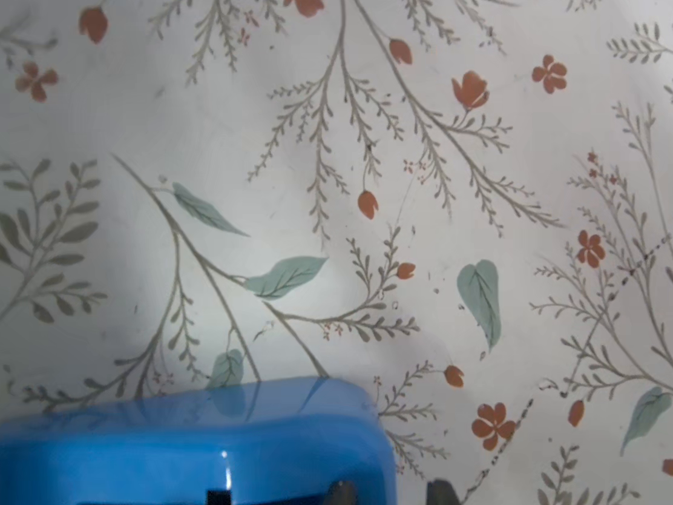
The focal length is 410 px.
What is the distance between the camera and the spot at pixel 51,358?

14.1 cm

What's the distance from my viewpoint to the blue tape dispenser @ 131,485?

9.9 cm

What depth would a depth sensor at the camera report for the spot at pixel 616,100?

17.4 cm

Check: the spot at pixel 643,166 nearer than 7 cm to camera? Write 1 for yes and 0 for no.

0

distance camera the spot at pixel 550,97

17.1 cm

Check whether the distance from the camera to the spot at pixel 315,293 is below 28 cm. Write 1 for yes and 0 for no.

1

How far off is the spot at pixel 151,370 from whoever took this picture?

14.2 cm

